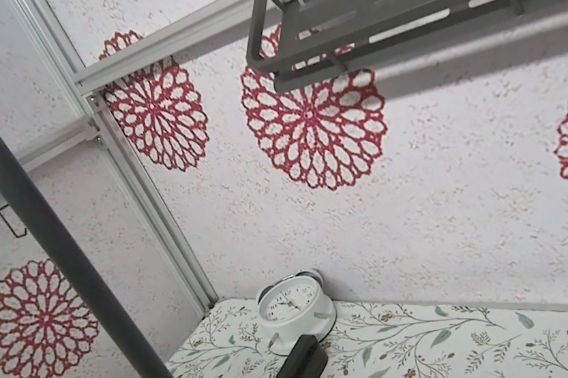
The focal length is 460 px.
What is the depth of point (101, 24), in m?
0.66
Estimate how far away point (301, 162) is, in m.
0.64
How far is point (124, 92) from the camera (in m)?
0.72
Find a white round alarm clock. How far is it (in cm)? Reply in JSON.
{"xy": [295, 308], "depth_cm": 67.1}
